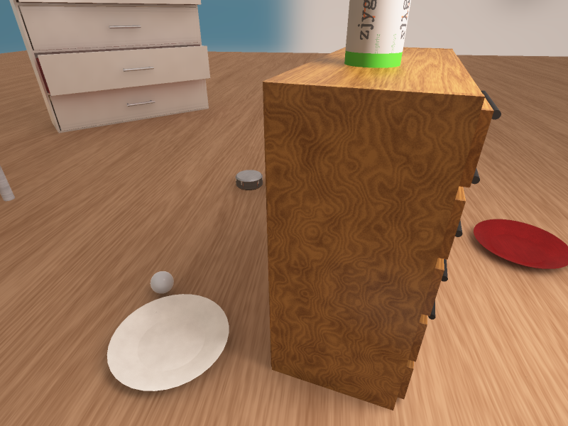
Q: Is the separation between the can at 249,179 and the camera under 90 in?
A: Yes
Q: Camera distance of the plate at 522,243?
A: 31.5 in
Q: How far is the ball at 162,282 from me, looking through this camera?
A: 25.2 in
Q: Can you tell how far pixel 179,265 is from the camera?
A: 29.1 in
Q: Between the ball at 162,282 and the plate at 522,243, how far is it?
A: 31.9 in
